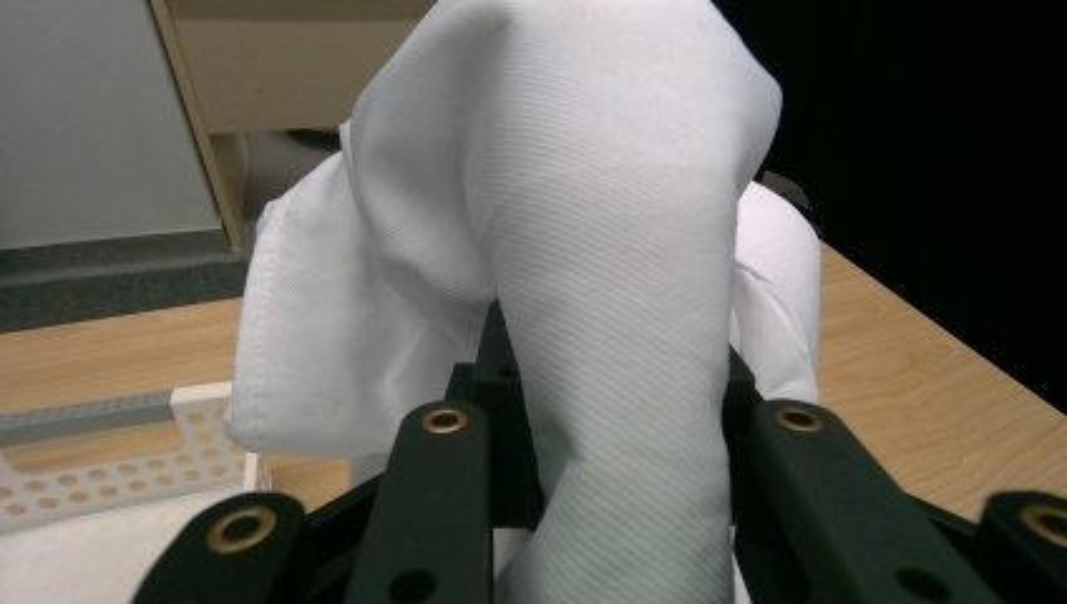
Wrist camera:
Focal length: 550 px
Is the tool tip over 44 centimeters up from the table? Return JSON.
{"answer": false}
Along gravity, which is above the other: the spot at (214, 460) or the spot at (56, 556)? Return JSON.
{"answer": "spot at (214, 460)"}
